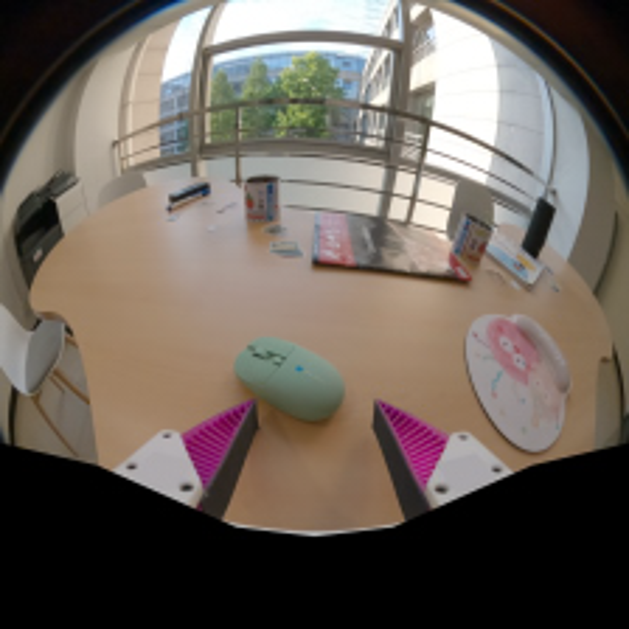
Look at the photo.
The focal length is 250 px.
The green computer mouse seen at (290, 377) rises 3.2 centimeters from the work surface.
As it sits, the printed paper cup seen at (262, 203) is 8.2 centimeters tall.
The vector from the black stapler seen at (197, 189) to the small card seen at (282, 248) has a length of 43.1 centimeters.
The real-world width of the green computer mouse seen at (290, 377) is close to 5.5 centimeters.
